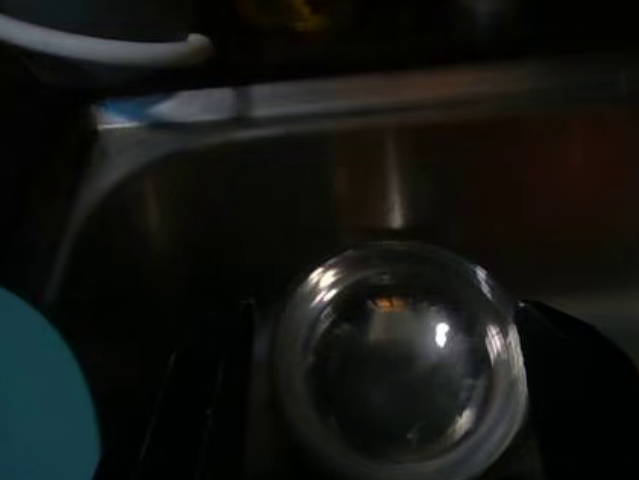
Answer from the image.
distance from camera to the surface at (3, 412) - 177 mm.
depth to the surface at (108, 18) - 317 mm.
the surface at (495, 104) range from camera - 371 mm.
the surface at (82, 111) distance from the surface at (311, 344) - 201 mm.
distance camera to the surface at (321, 3) - 384 mm.
depth at the surface at (349, 116) - 369 mm.
more distant of the surface at (82, 111) / the surface at (311, 344) - The surface at (311, 344).
